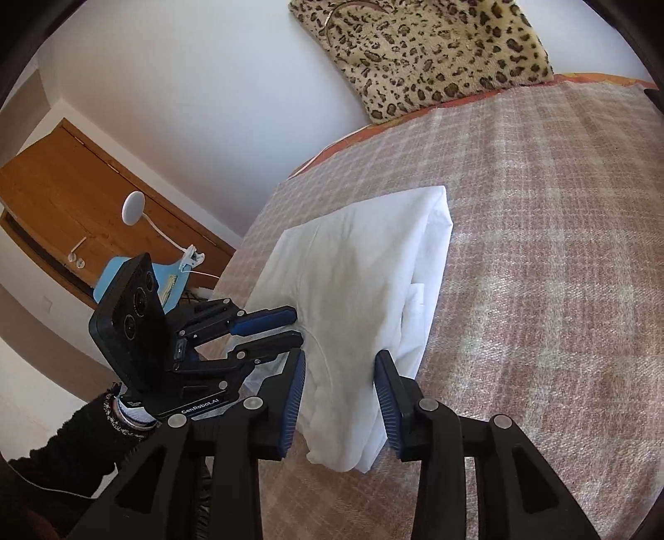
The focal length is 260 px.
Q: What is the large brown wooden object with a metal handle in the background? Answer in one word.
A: Door
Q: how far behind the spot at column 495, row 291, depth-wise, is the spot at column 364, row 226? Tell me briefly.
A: Estimated 0.045 m.
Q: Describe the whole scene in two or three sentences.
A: A folded white cloth lies on a plaid, brownish bedspread, with black gripper jaws in the foreground and a second hand-held gripper reaching in from the left. A leopard-print cushion sits at the far edge of the bed against a pale wall. In the background on the left are a wooden door and a white lamp near a light blue object.
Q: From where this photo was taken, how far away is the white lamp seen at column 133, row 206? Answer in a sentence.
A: The camera is 0.512 m from the white lamp seen at column 133, row 206.
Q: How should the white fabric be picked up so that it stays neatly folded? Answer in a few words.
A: Gently grip all layers together.
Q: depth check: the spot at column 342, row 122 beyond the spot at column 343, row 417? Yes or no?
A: Yes
